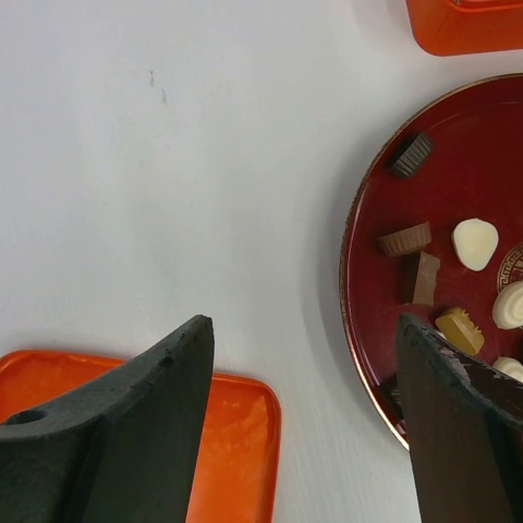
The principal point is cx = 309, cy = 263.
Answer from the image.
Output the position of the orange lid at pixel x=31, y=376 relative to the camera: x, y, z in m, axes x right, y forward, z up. (-0.176, 0.296, -0.072)
